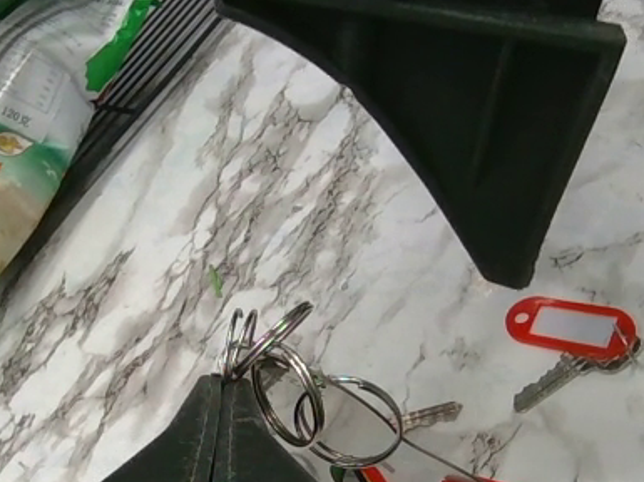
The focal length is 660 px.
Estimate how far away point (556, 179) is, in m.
0.175
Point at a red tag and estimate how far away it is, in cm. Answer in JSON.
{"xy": [581, 328], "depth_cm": 25.9}
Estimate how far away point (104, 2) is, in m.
0.474
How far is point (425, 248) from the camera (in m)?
0.318
